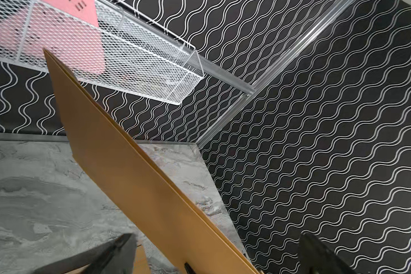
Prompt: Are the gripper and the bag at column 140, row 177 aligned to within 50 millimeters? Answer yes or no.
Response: No

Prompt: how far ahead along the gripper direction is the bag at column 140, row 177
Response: 96 millimeters

